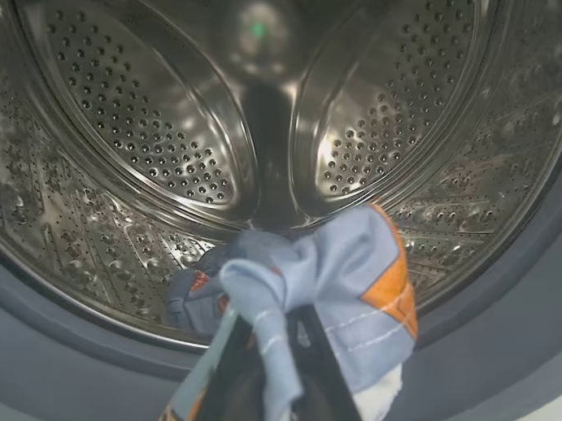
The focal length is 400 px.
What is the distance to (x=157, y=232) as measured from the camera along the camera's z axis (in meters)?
0.497

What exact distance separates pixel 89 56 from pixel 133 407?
0.385 meters

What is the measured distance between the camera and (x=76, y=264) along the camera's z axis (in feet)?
1.251

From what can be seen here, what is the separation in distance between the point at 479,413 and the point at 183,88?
0.417m

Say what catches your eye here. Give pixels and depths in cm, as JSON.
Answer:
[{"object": "perforated steel drum", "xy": [133, 119], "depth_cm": 48.1}]

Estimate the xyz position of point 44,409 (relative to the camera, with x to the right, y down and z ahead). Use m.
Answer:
(-0.111, 0.093, 0.177)

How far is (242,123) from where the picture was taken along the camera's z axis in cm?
47.7

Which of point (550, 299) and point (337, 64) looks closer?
point (550, 299)

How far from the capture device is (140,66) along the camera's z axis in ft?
1.478

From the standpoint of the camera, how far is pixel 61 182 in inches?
16.96

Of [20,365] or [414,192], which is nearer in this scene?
[20,365]

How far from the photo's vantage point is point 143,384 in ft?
0.730

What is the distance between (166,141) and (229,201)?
0.107m

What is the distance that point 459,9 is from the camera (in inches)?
16.98

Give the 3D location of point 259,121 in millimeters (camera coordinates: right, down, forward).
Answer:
(-24, -101, 473)

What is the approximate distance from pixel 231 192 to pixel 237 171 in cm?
3.1

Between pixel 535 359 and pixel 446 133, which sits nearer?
pixel 535 359

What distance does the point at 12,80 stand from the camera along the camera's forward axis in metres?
0.413
